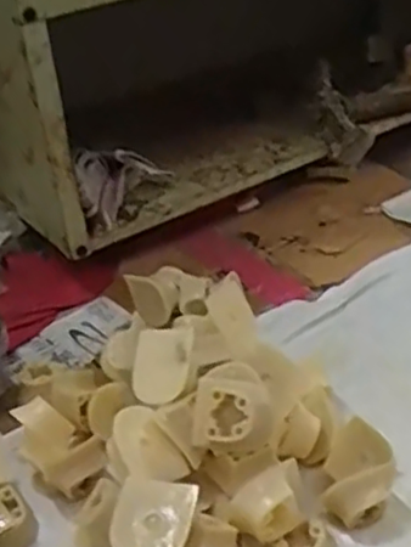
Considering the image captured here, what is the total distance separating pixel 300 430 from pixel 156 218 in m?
0.32

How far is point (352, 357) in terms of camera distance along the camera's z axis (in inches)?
24.77

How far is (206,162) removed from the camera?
0.86 meters

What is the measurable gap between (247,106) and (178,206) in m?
0.39

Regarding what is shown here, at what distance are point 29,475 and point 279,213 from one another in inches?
15.33

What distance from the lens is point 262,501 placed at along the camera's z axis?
1.473ft

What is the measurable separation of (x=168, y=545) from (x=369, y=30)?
714 mm

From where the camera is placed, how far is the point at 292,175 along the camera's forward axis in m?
0.89

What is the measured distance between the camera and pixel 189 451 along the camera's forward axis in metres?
0.48

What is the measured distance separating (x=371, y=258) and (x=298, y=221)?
9.4 centimetres

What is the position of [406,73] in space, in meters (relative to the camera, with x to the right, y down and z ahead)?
(0.244, -0.242, 0.986)

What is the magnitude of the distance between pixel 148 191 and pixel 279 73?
0.40 m

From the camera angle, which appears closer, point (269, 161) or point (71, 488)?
point (71, 488)

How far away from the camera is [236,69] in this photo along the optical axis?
1.05m

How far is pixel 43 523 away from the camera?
1.731ft

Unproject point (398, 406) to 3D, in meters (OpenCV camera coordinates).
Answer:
(0.140, 0.097, 0.577)

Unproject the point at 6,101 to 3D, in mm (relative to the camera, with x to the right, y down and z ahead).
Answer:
(-179, -154, 746)

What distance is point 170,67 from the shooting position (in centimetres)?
94.9

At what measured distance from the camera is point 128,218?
764mm
